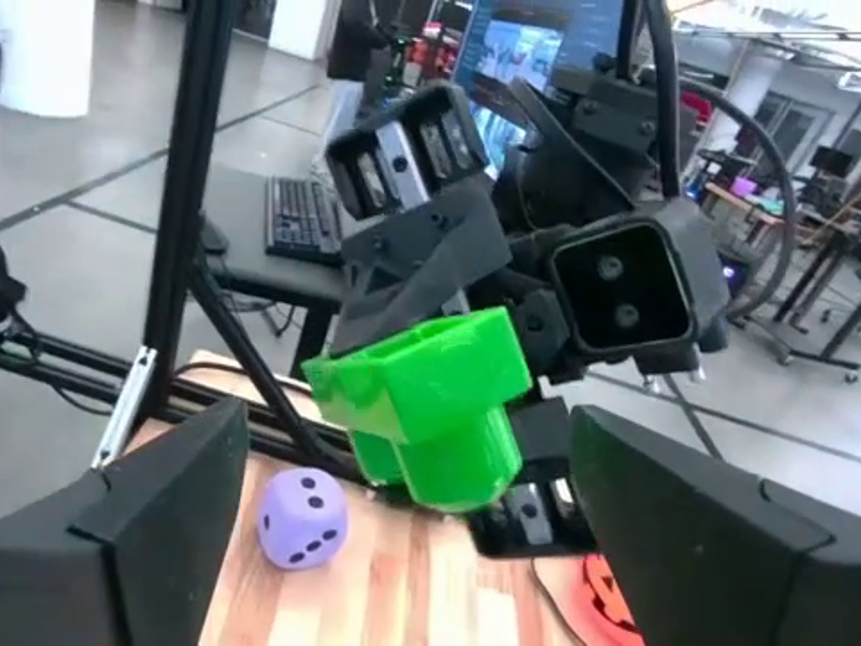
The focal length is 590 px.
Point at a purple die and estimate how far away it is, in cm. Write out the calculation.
Pixel: (302, 519)
Edge pixels: (302, 469), (302, 567)
Apparent size = 567 − 469 = 98 px
True size ≈ 10.3 cm
Distance from the camera = focal length × true size ÷ apparent size = 590 × 10.3 ÷ 98 = 62.0 cm
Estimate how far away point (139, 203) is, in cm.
341.0
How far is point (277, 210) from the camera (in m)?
1.318
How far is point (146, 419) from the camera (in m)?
0.764
